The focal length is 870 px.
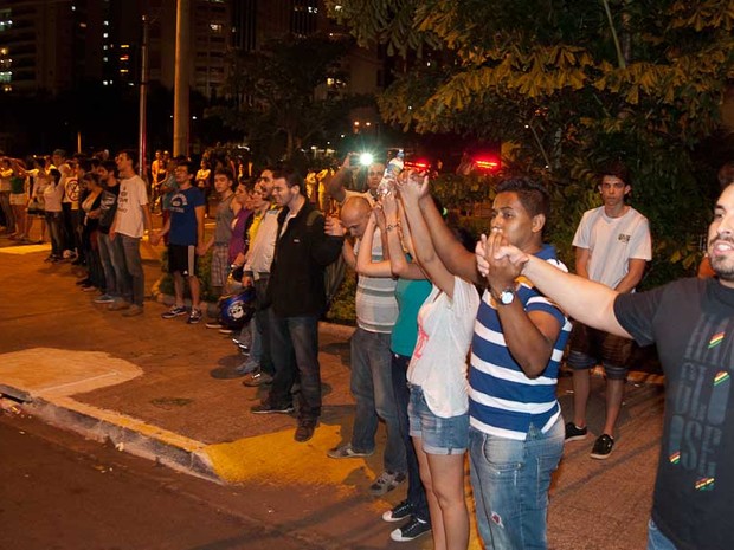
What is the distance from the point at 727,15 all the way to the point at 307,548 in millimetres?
4836

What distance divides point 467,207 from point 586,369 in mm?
2576

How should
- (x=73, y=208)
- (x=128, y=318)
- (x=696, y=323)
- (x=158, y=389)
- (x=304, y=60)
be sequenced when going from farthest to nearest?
(x=304, y=60) → (x=73, y=208) → (x=128, y=318) → (x=158, y=389) → (x=696, y=323)

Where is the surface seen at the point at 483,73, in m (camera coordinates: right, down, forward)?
(0.97, -1.68, 7.23)

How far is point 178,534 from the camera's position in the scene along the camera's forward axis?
5297 mm

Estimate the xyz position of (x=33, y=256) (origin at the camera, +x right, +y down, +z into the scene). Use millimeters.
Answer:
(-6538, -372, 17031)

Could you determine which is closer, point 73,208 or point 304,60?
point 73,208

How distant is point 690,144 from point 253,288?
415 centimetres

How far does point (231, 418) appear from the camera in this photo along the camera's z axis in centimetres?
729

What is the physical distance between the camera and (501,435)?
3.52 m

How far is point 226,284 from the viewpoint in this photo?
980 cm

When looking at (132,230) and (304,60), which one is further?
(304,60)

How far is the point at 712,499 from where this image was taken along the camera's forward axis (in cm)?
259

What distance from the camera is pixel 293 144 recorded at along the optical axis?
21.5m

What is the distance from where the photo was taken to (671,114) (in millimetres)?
7383

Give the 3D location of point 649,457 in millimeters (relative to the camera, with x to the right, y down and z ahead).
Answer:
(2101, 1357, 6461)

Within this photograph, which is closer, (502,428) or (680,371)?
(680,371)

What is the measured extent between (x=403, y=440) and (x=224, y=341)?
4.72 m

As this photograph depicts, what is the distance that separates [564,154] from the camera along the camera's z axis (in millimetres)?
8242

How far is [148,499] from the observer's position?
19.2 ft

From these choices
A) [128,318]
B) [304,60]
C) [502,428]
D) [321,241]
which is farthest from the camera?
[304,60]

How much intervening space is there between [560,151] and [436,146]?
112 ft

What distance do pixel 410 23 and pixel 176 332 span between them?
4711 mm
